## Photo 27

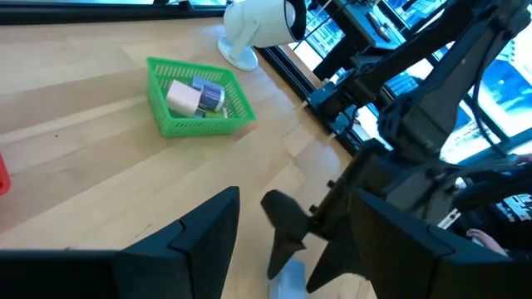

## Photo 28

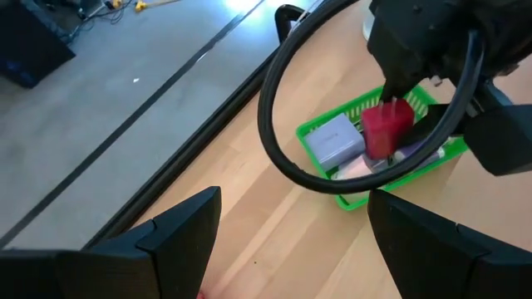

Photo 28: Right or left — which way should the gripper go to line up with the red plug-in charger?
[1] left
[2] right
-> 2
